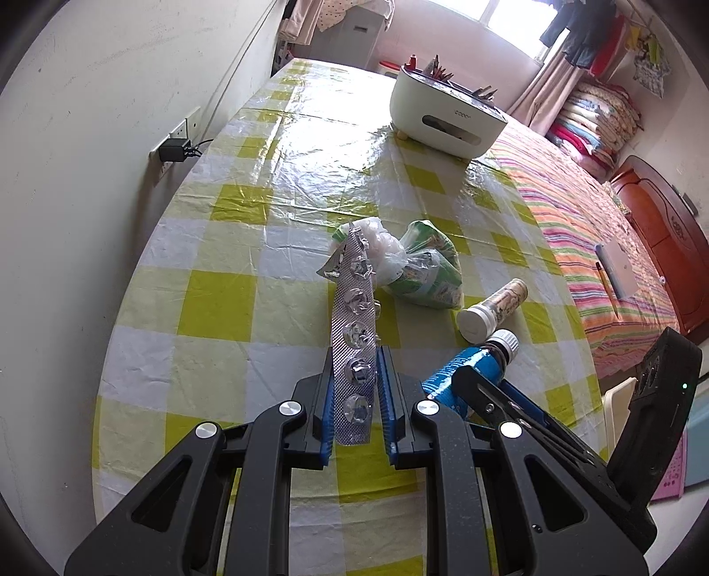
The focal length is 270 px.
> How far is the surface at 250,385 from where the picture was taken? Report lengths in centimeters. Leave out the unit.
16.3
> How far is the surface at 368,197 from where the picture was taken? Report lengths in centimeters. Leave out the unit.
29.9
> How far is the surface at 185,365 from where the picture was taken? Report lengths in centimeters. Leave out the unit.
15.5
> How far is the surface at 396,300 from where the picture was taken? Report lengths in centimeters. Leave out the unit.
23.4
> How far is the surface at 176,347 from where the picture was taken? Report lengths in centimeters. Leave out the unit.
15.8
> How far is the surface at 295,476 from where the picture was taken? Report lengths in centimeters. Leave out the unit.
14.0
